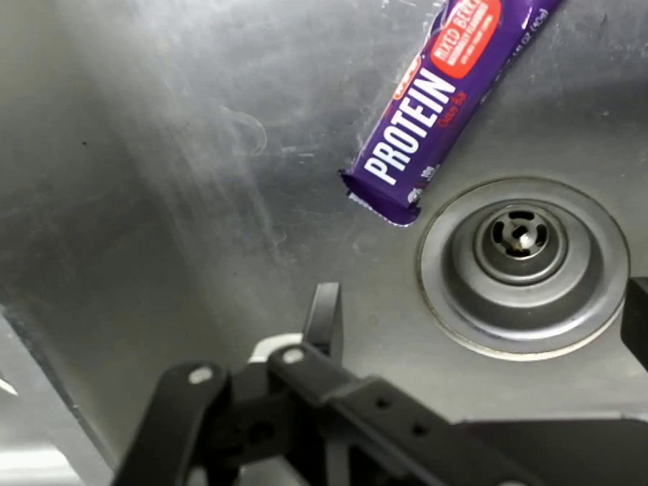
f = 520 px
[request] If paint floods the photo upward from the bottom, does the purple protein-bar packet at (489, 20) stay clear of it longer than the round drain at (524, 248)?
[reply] Yes
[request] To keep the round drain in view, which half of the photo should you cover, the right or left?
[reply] Left
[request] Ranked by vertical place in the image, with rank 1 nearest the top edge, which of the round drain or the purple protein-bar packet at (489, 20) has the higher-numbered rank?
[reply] The round drain
